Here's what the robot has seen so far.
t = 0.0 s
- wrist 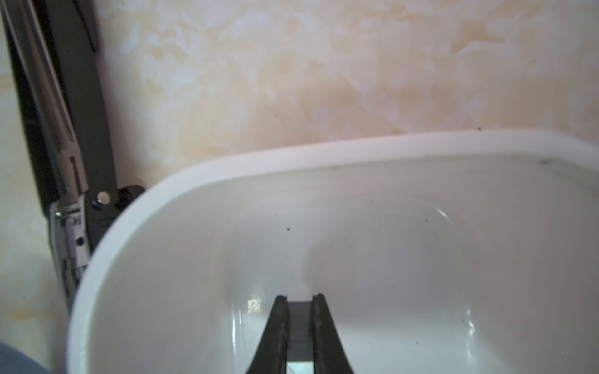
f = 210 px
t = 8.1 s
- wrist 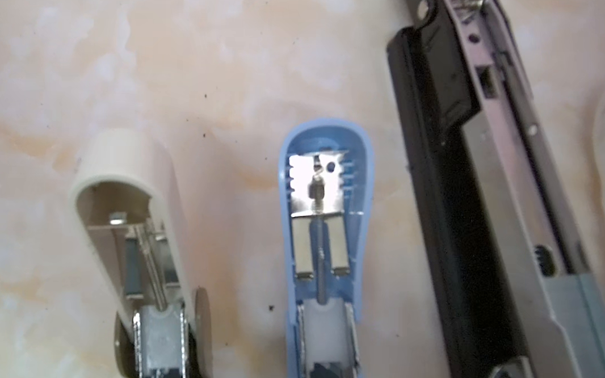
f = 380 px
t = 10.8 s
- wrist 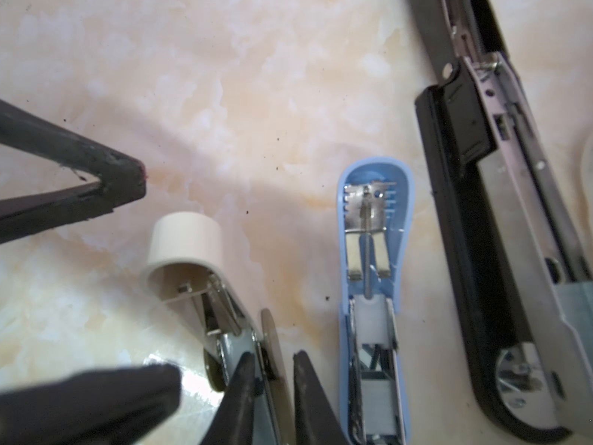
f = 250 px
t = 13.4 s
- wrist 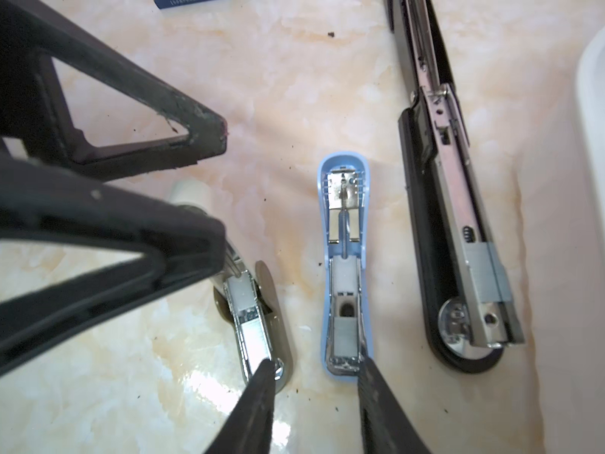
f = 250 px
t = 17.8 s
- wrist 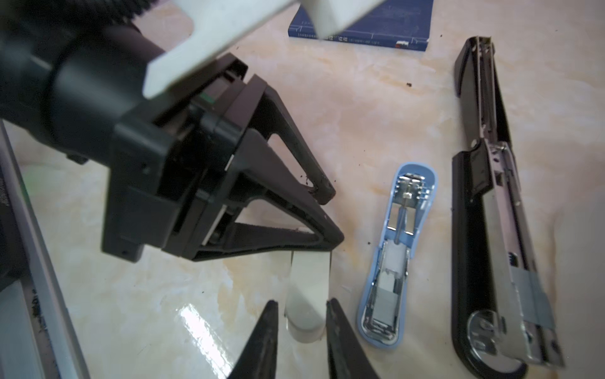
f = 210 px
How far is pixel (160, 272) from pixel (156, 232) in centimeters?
Estimated: 11.8 cm.
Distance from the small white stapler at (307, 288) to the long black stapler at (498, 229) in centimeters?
Best guess: 12.6 cm.
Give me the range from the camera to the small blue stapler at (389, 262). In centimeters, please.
Around 14.2 cm.
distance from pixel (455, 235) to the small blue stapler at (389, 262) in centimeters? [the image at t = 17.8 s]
It's about 6.0 cm.
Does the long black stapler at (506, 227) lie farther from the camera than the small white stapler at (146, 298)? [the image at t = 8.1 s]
Yep.
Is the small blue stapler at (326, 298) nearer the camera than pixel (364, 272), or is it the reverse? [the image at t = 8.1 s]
The small blue stapler at (326, 298) is nearer the lens.
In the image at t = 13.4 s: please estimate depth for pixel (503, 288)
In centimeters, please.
Pixel (503, 288) sits about 10.7 cm away.
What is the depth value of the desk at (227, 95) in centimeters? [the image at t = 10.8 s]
Roughly 14.8 cm.
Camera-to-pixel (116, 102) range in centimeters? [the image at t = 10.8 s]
It's about 14.8 cm away.
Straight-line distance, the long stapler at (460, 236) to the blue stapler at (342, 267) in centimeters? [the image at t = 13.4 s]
It comes to 6.1 cm.
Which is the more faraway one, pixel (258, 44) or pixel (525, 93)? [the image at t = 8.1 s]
That would be pixel (258, 44).
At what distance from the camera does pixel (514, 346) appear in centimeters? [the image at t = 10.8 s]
Roughly 11.1 cm from the viewpoint.
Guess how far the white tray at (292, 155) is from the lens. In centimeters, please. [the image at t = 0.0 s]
The white tray at (292, 155) sits about 5.2 cm away.
